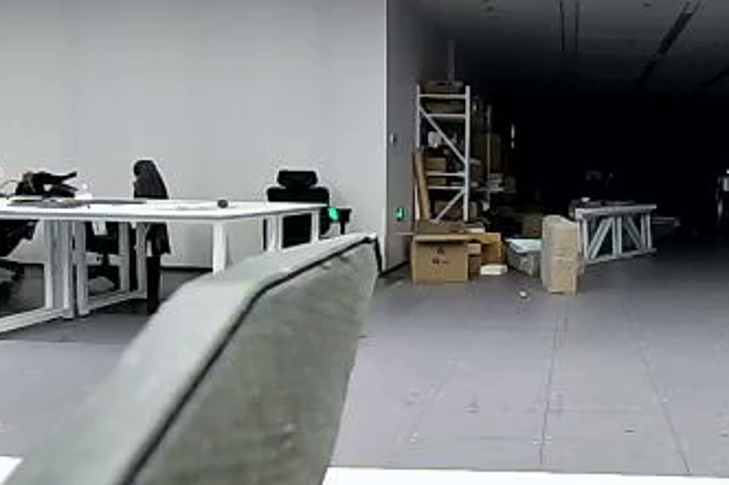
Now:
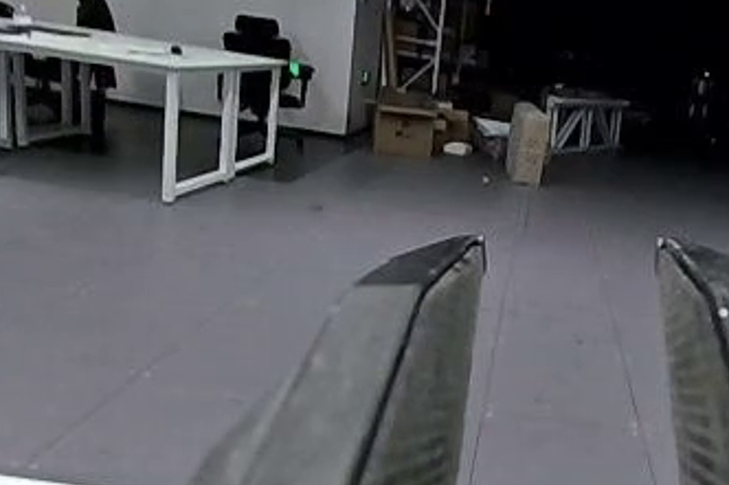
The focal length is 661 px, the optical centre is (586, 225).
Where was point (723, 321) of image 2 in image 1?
on the gripper
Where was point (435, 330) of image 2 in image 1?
on the gripper
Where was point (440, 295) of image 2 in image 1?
on the gripper
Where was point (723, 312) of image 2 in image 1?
on the gripper
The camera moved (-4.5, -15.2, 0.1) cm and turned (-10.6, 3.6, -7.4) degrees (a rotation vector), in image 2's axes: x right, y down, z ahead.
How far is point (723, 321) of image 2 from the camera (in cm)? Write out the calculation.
In image 1: it moves with the camera, so can't triangulate
Estimated depth ~ 7.1 cm
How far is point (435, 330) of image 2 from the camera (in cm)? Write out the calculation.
In image 1: it moves with the camera, so can't triangulate
Estimated depth ~ 7.4 cm
